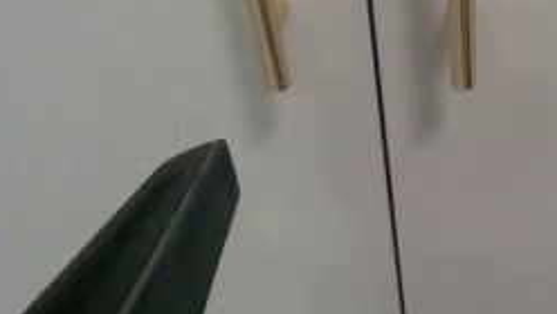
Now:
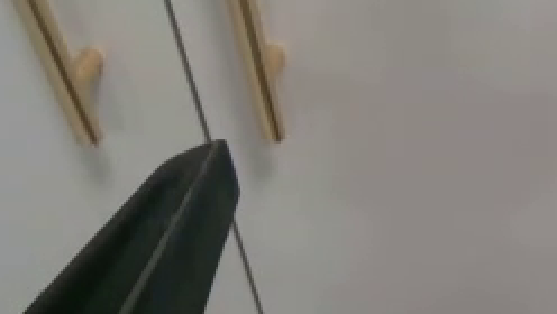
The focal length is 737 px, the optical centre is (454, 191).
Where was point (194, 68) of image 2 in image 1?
[379, 15]
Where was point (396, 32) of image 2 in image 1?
out of view
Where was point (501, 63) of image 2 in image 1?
out of view
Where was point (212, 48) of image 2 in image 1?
out of view
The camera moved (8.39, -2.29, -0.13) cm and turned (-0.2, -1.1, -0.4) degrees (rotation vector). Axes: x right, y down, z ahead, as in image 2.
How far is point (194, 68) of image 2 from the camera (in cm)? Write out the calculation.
Same point in image 1: (379, 15)
Lens distortion: small
Without the rotation = (379, 15) rotated by (0.2, 1.1, 0.4) degrees = (394, 12)
Shift in x = 394 - 194 = 200 px
Pixels from centre = 394 - 454 = -60 px
Depth = (focal length · move right - pixels from centre · move ahead) / shift = (737 · 8.39 - (-60) · (-0.13)) / 200 = (6183.43 - 7.8) / 200 = 6175.63 / 200 = 30.9 cm
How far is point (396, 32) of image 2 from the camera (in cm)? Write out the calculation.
Same point in image 1: out of view, so can't triangulate
Depth by eye ≈ 29.9 cm
